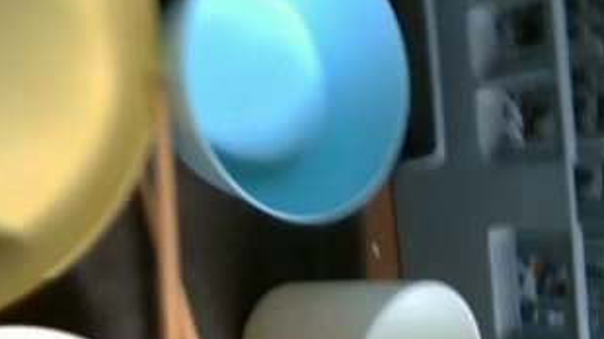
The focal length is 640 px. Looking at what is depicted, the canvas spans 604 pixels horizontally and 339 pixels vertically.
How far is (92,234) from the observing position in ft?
0.723

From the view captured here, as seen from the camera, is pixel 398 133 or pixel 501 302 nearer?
pixel 398 133

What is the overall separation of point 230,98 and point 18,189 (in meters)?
0.103

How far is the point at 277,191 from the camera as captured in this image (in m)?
0.276

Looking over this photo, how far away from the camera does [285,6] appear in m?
0.297

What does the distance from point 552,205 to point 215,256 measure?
15.5cm

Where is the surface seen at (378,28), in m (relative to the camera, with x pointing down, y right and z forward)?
(-0.064, 0.034, 0.288)

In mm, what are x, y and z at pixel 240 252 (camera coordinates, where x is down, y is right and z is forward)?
(38, -28, 290)

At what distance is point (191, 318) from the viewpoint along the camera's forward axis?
0.886 feet

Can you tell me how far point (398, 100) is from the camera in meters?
0.287

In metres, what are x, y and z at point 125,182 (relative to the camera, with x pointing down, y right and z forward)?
(0.005, -0.065, 0.230)

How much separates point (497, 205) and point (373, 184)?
0.078 meters

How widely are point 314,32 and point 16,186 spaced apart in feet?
0.499

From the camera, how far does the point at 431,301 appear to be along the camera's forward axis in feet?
0.782

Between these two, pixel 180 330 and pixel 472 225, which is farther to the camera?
pixel 472 225

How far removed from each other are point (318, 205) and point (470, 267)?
4.22 inches

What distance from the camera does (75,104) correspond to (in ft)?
0.776

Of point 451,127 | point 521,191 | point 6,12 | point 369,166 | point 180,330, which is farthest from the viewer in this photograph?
point 451,127

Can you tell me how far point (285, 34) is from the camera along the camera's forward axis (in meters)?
0.302

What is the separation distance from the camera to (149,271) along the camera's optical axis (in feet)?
0.846

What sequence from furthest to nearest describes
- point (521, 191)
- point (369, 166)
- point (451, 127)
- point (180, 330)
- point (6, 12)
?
point (451, 127), point (521, 191), point (369, 166), point (180, 330), point (6, 12)

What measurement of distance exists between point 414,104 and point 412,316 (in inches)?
5.43
